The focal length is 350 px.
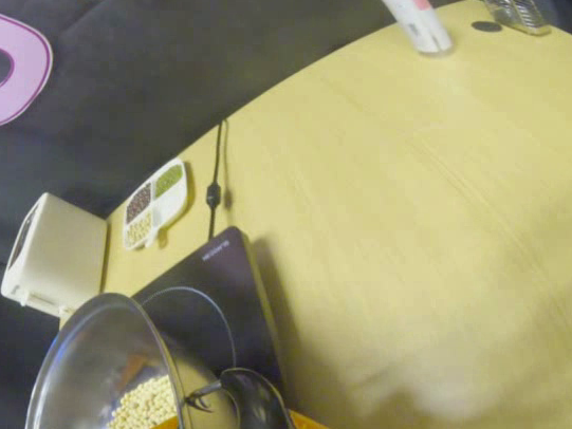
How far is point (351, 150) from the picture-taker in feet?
1.322

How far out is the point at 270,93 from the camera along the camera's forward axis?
0.591 meters

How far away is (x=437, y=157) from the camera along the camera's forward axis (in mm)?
332

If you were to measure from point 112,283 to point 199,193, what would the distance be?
0.791ft

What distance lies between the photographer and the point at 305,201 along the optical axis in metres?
0.395

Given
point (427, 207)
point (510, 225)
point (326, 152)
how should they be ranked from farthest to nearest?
point (326, 152)
point (427, 207)
point (510, 225)

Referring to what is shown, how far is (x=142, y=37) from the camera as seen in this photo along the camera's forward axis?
440 millimetres

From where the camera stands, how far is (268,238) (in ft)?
1.287

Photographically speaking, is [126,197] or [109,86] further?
[126,197]

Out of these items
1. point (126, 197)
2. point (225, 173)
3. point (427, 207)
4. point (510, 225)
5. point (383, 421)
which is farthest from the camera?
point (126, 197)

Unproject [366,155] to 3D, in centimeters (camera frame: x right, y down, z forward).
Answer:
(9.4, -8.0, 38.6)

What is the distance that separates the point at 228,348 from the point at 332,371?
9.3 centimetres

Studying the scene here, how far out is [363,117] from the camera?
1.402 feet

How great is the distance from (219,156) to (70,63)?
0.324m

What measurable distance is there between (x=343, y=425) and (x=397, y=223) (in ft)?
0.688

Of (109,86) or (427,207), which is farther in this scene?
(109,86)

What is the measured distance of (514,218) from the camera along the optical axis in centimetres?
25.1

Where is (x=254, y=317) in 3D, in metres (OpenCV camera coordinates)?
(-0.025, 0.096, 0.267)

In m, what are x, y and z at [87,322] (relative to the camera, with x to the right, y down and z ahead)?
(-0.169, 0.100, 0.239)

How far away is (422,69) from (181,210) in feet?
1.448

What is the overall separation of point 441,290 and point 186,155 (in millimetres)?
526

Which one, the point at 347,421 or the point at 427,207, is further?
the point at 427,207

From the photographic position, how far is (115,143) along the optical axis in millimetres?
576
